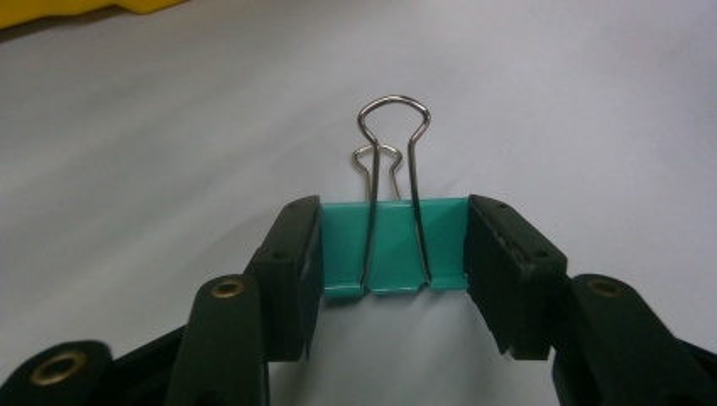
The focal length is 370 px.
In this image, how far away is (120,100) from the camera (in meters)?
0.139

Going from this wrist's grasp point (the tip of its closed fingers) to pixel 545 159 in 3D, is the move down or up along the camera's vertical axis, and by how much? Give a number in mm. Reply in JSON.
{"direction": "up", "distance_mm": 25}

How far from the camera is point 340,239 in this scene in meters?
0.095

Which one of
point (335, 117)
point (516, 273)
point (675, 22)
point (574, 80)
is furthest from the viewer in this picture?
point (675, 22)

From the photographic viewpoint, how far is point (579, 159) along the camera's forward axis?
15.1 centimetres

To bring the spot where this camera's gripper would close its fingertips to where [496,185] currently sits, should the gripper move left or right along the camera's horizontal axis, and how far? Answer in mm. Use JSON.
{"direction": "right", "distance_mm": 43}

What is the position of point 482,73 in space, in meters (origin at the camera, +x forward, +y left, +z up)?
(0.170, -0.058, 0.060)

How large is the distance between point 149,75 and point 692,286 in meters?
0.218

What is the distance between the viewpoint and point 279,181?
12.9 centimetres

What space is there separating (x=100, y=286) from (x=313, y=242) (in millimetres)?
71

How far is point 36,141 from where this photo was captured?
4.96 inches

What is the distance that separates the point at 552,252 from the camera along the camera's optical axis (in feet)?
0.222

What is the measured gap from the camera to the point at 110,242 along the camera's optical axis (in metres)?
0.112

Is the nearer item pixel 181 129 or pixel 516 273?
pixel 516 273

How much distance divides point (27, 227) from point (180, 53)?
3.41 inches

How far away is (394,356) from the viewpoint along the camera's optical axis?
0.347 ft

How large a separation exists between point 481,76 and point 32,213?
0.179 meters

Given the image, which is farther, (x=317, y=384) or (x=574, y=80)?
(x=574, y=80)

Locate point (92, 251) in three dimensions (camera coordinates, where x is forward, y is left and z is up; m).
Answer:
(0.110, 0.081, -0.014)

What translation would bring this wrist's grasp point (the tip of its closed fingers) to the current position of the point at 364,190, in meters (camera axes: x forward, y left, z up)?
(0.018, 0.007, 0.012)

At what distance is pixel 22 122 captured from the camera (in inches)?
5.08

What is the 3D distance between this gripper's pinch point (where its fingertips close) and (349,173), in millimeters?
31

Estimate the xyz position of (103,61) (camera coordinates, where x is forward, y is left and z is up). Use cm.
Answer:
(14.7, 10.3, 5.7)

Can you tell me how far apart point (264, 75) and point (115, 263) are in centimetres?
9.1

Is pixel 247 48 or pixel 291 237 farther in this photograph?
pixel 247 48

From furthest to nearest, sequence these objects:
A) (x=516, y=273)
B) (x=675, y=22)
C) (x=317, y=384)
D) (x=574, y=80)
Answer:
(x=675, y=22), (x=574, y=80), (x=317, y=384), (x=516, y=273)

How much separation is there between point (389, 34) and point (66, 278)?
6.30 inches
